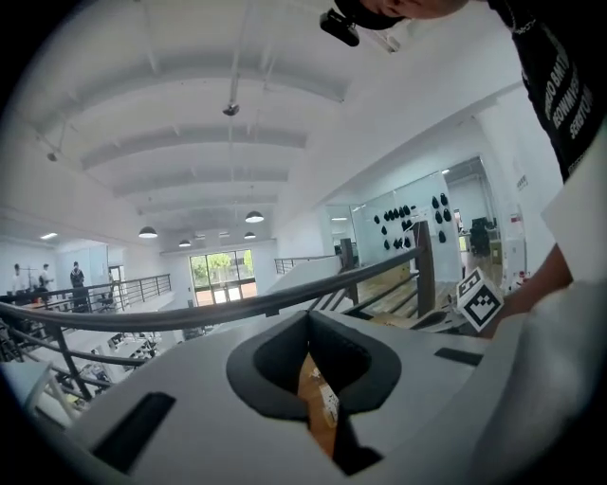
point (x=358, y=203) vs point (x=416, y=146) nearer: Point (x=416, y=146).
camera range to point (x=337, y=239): 4.37 m.
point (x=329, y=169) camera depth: 2.60 m.
